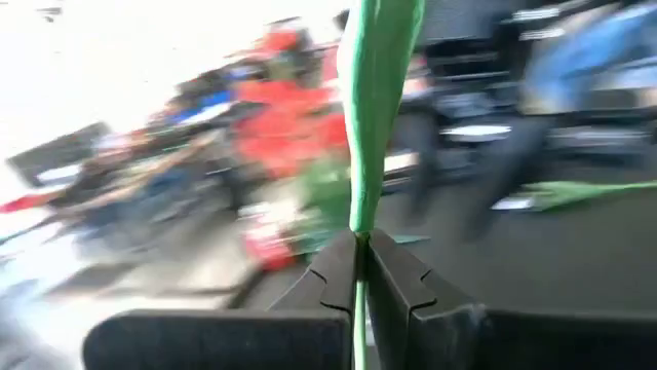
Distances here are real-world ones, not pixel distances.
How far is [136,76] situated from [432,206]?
3.329 m

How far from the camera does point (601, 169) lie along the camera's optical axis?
0.477m

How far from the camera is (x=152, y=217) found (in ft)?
11.002

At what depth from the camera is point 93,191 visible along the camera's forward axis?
10.552 ft

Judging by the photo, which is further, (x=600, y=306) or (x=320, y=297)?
(x=600, y=306)

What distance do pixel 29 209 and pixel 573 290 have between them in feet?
13.735

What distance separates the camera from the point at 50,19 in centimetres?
280.7

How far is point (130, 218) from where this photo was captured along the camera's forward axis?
3.323 metres

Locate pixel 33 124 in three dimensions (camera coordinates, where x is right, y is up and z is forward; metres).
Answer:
(-2.697, 0.573, 2.984)

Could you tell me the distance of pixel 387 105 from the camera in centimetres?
9.0

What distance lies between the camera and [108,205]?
10.711ft

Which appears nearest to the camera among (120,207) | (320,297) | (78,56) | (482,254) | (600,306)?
(320,297)

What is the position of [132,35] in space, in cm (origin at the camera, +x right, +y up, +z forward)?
(-177.3, 136.7, 295.1)

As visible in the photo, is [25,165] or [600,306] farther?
[25,165]

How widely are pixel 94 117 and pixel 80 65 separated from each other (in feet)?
1.513

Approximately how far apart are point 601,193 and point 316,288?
51.7 centimetres

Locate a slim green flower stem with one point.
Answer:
(372, 114)

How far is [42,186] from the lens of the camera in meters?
3.114
